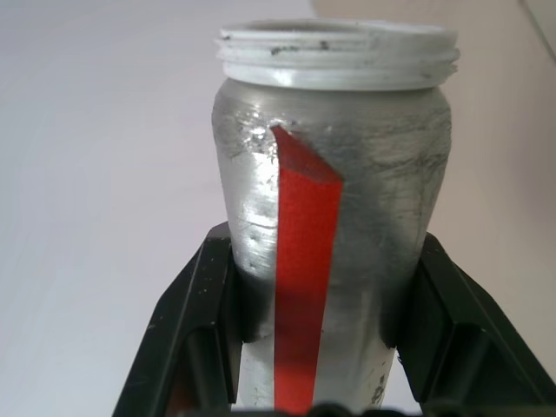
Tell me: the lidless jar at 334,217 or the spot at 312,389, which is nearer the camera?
lidless jar at 334,217
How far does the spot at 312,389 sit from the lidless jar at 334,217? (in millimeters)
46
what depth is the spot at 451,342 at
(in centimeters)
6.2
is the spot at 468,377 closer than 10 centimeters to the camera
yes
